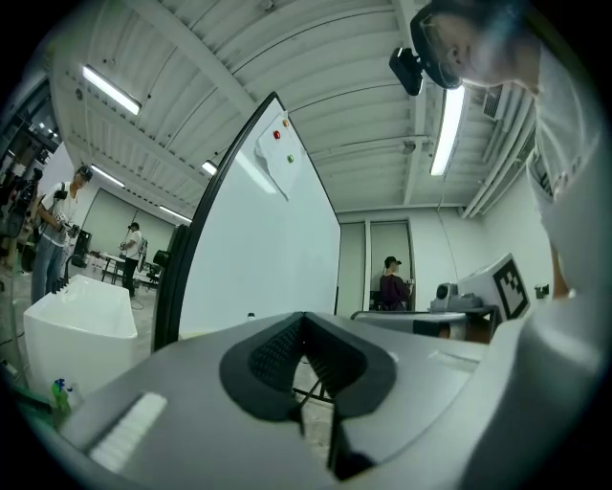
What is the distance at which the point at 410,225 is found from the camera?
1.976m

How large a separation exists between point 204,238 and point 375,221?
250.7cm

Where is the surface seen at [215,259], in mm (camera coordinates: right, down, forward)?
(-145, 25, 211)

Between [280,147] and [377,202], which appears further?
[377,202]

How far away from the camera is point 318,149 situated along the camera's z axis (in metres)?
1.524

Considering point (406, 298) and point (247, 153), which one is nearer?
point (247, 153)

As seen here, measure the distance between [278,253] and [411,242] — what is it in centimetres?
228.3

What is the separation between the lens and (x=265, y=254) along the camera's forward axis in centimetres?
32.6

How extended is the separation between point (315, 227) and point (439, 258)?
2165mm

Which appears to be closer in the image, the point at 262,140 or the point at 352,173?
the point at 262,140

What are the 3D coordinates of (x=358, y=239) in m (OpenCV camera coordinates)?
(0.873, -0.080, 2.310)

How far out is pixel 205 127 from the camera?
1.230 m

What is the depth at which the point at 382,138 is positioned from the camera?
1223 mm

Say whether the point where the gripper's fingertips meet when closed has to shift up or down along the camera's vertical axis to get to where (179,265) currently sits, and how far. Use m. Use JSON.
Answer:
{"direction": "up", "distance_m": 0.026}

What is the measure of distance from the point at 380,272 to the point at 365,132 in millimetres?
1846

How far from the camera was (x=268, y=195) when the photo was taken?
0.333 m

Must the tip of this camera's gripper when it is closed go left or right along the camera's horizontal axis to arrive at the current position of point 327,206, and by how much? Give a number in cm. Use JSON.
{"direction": "right", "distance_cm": 11.8}

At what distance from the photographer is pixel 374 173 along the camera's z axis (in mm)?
1708

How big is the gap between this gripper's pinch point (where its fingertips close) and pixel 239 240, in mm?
206

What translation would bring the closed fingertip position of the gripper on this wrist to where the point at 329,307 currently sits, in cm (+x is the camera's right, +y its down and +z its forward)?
(14.0, 33.8, 73.4)

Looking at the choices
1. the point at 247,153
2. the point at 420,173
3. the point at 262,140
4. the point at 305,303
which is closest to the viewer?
the point at 247,153

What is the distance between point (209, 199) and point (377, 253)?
2.335 metres

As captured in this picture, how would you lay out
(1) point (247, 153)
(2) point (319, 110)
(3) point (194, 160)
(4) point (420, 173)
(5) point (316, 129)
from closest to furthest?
1. (1) point (247, 153)
2. (2) point (319, 110)
3. (5) point (316, 129)
4. (4) point (420, 173)
5. (3) point (194, 160)

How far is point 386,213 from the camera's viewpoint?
220.2 centimetres

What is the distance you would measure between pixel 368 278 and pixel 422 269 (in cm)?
79.3

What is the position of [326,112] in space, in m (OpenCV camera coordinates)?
(0.203, -1.278, 1.098)

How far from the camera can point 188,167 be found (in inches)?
72.47
